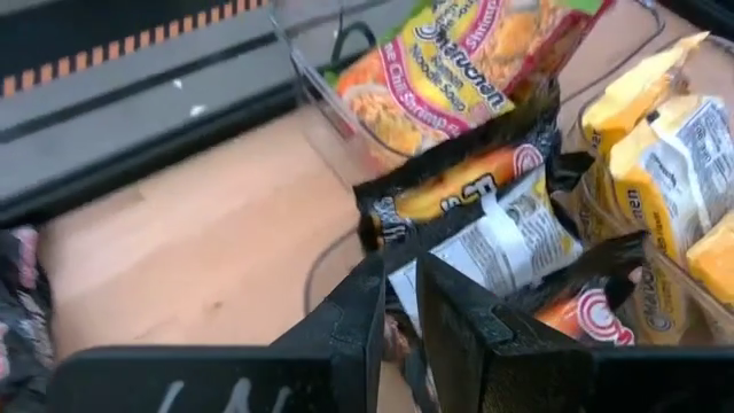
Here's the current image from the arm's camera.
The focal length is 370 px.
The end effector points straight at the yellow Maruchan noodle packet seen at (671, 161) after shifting seventeen centimetres to the right and one centimetre up.
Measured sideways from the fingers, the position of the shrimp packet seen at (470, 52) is seven centimetres to the right.
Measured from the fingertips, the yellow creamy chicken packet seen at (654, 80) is twenty-two centimetres away.
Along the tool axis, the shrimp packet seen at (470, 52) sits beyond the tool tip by twenty-three centimetres.
